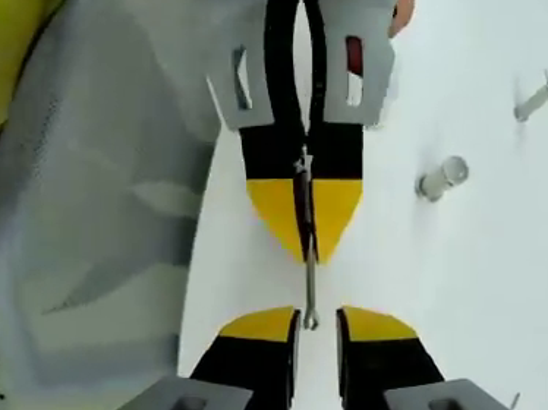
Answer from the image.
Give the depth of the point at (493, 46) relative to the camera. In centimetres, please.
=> Roughly 24.4cm.
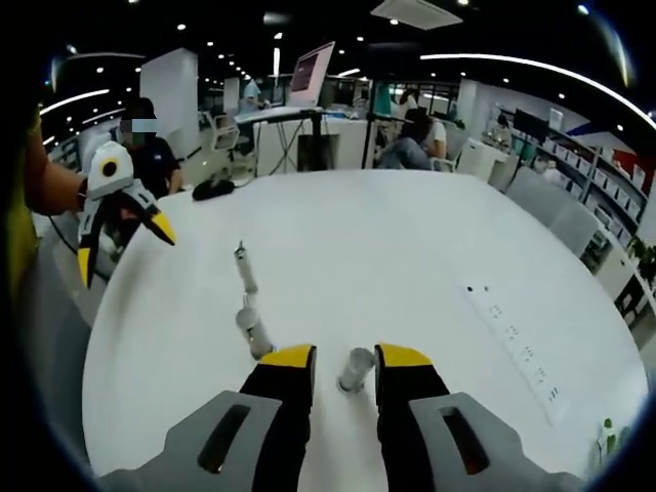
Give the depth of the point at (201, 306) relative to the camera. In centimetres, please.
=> Roughly 22.3cm.
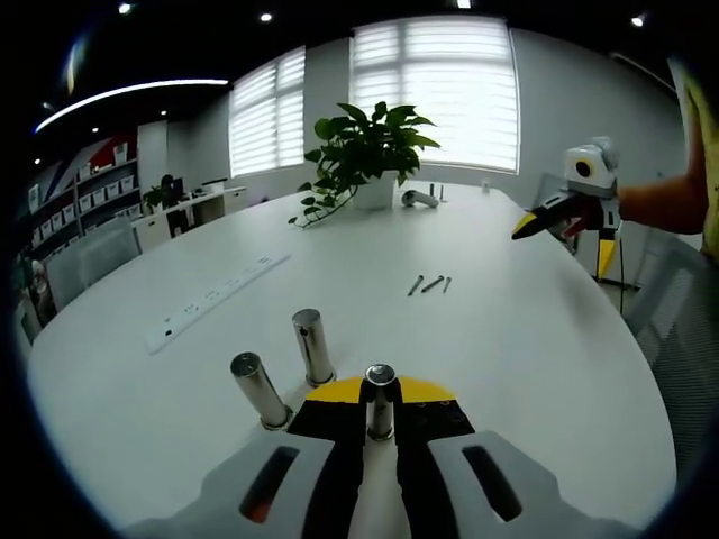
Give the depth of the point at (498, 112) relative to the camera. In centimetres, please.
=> Roughly 161.0cm.
